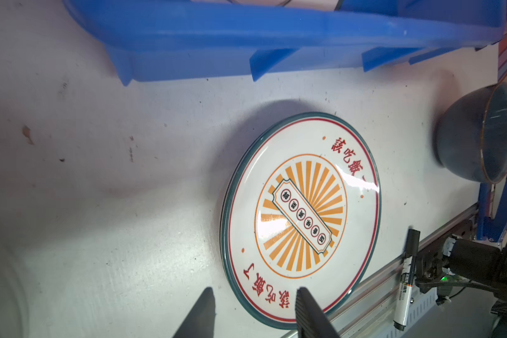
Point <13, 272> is 0.0 centimeters above the work surface.
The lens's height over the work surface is 18.2 centimeters.
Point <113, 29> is 9.7 centimeters above the work surface.
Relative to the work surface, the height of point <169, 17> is 9.8 centimeters.
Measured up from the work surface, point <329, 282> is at 1.6 centimeters.
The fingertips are 10.2 centimeters off the work surface.
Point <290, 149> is 1.6 centimeters above the work surface.
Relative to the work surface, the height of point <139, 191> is 0.0 centimeters.
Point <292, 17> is 9.8 centimeters above the work surface.
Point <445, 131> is 2.0 centimeters above the work surface.
